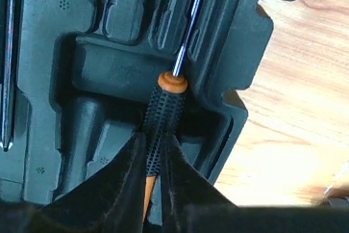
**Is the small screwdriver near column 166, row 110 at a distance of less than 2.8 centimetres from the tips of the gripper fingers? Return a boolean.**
true

